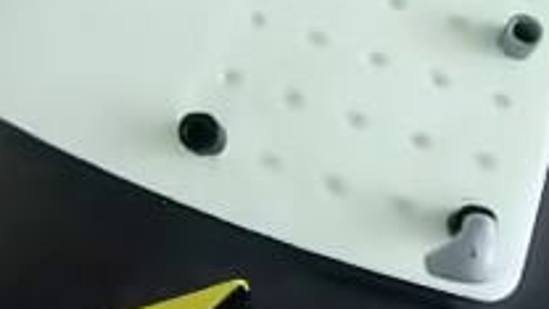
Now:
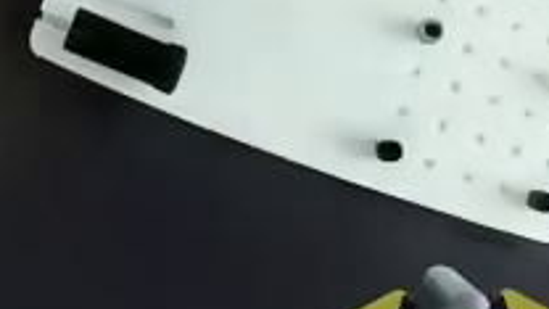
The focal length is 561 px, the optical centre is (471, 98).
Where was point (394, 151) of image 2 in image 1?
[210, 136]
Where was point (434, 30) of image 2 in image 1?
out of view
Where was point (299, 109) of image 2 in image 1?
[87, 75]
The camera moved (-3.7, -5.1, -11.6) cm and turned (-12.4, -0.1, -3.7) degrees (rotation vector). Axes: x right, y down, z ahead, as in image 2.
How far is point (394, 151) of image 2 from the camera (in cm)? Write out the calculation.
In image 1: (210, 136)
Lens distortion: too large to triangulate
Depth ≈ 25.8 cm
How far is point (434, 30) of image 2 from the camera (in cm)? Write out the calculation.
In image 1: out of view, so can't triangulate
Depth ≈ 26.5 cm
